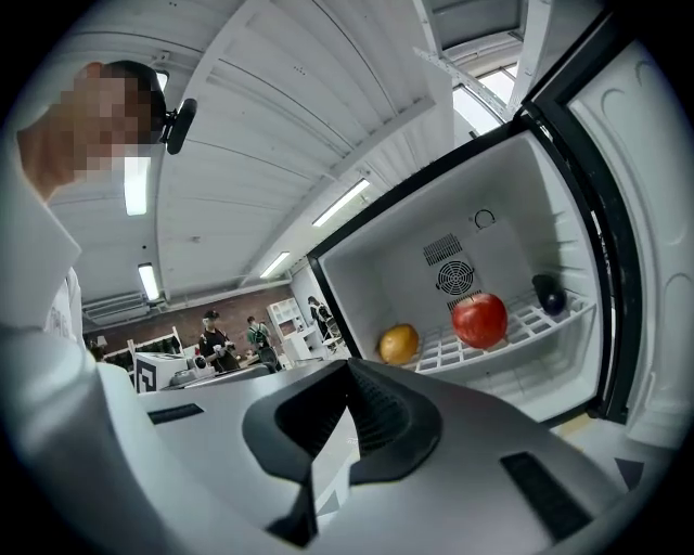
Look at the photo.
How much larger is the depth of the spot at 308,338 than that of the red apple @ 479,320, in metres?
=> 4.619
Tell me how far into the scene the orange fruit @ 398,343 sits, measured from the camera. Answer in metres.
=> 0.258
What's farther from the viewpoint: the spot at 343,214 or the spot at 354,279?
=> spot at 343,214
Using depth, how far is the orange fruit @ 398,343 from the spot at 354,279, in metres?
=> 0.145
